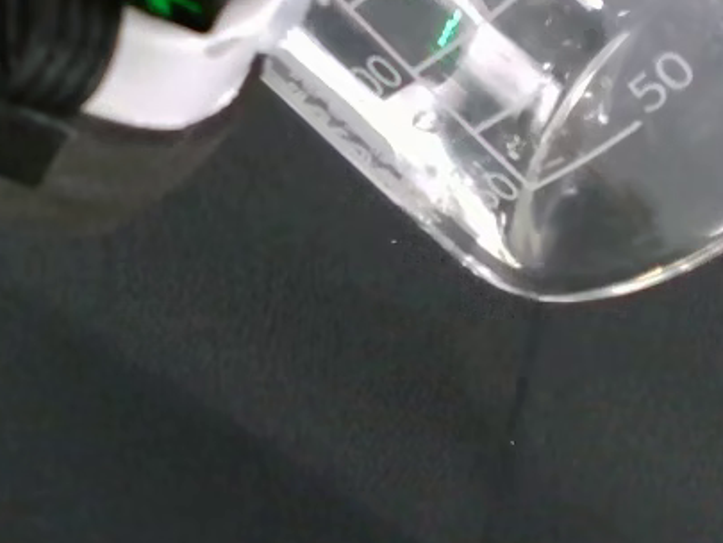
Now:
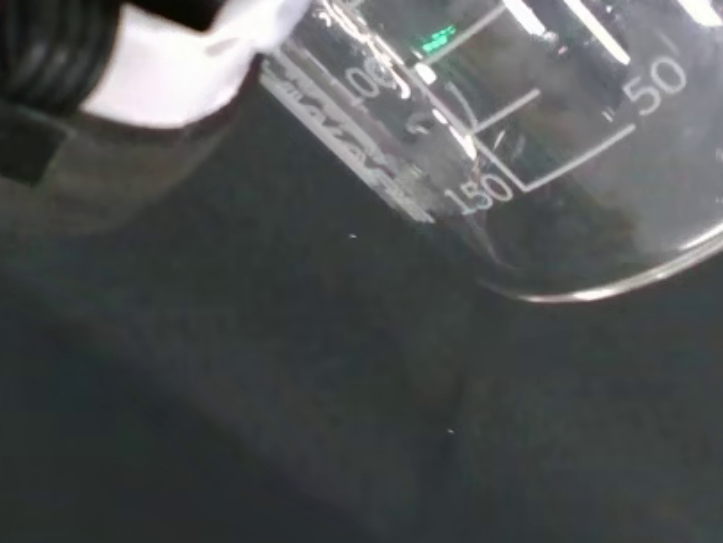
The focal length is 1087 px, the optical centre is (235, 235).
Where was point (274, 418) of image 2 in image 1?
[315, 431]
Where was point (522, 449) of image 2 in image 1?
[593, 458]
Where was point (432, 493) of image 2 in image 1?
[496, 507]
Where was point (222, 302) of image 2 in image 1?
[252, 312]
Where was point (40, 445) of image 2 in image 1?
[64, 465]
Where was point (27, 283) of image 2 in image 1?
[43, 297]
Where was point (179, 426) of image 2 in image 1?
[213, 441]
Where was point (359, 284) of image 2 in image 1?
[400, 289]
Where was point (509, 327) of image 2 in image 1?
[568, 329]
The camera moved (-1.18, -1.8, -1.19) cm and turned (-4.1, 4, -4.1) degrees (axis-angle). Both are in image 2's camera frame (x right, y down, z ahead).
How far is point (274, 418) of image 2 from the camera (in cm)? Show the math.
Same point in image 1: (315, 431)
Lens distortion: small
With the camera's turn undone = (315, 431) rotated by (4.1, -4, 4.1) degrees = (227, 354)
Shift in y = 354 - 418 = -64 px
Pixels from centre = 354 - 235 = 119 px
Depth = (focal length · move down - pixels from centre · move ahead) / shift = (1087 · (-1.8) - 119 · (-1.19)) / (-64) = (-1956.6 - (-141.61)) / (-64) = -1814.99 / (-64) = 28.4 cm
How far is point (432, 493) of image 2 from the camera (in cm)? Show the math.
Same point in image 1: (496, 507)
Lens distortion: small
With the camera's turn undone = (496, 507) rotated by (4.1, -4, 4.1) degrees = (397, 437)
Shift in y = 437 - 493 = -56 px
Pixels from centre = 437 - 235 = 202 px
Depth = (focal length · move down - pixels from centre · move ahead) / shift = (1087 · (-1.8) - 202 · (-1.19)) / (-56) = (-1956.6 - (-240.38)) / (-56) = -1716.22 / (-56) = 30.6 cm
